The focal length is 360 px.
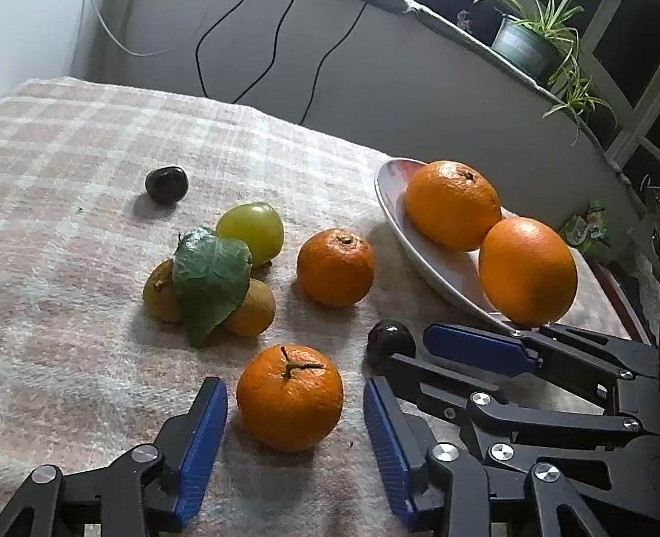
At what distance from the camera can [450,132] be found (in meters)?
0.652

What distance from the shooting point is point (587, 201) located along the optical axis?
2.711ft

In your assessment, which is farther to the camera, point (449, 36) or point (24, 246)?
point (449, 36)

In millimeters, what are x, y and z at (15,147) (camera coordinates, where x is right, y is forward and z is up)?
(-208, 158, 88)

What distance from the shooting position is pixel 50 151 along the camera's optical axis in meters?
0.170

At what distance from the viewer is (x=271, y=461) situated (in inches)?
4.41

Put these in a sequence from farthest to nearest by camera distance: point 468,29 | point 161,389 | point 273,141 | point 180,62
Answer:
point 468,29 → point 180,62 → point 273,141 → point 161,389

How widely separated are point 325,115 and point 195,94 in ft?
0.758

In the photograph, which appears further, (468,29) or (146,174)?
(468,29)

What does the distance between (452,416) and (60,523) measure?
0.126 metres

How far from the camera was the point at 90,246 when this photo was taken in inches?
5.51

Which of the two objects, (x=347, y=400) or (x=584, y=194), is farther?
(x=584, y=194)

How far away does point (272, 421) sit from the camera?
10.2 centimetres

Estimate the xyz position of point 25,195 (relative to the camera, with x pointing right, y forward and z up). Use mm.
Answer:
(-167, 140, 45)

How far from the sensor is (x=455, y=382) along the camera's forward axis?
12.5 centimetres

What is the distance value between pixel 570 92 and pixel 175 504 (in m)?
0.753

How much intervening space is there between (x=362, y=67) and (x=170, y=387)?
23.06 inches

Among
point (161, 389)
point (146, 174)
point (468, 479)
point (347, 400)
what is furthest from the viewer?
point (146, 174)

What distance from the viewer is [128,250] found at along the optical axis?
150 millimetres

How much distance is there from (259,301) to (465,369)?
12.8cm

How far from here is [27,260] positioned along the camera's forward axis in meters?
0.118

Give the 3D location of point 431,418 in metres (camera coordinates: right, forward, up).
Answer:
(0.050, 0.153, -0.070)

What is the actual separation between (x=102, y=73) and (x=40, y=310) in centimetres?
56.5
